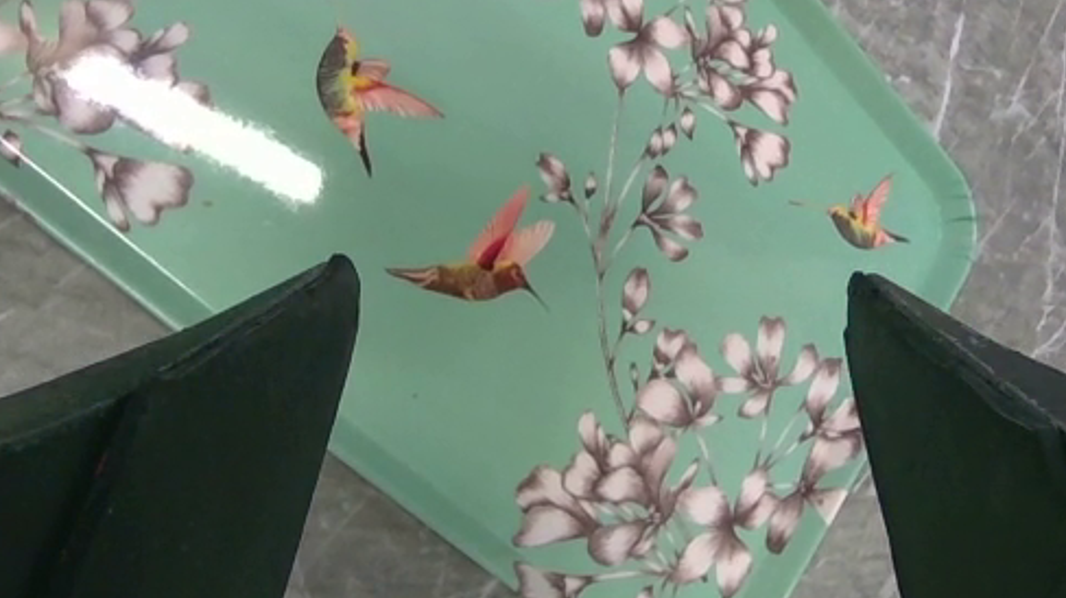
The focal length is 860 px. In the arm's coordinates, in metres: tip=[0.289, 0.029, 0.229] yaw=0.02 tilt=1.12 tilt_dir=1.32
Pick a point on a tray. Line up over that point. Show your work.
Tray: at (638, 444)
Spot straight below the gripper: (356, 307)
Offset right in the picture ≈ 0.127 m
Offset up in the picture ≈ -0.059 m
Picture right, in the arm's axes = (cos(yaw), sin(yaw)) = (cos(0.02), sin(0.02)) = (1.000, 0.020)
Picture up, in the arm's axes = (-sin(yaw), cos(yaw)) = (-0.020, 1.000)
Move = offset right × picture right + offset up × picture up = 0.127 × (1.000, 0.020) + (-0.059) × (-0.020, 1.000) = (0.128, -0.056) m
New position = tip + move = (0.289, 0.029) + (0.128, -0.056) = (0.417, -0.027) m
Length of the move = √(0.128² + (-0.056)²) = 0.140 m
Lined up before the move (within 0.02 m)? 0.140 ≥ 0.02, so no
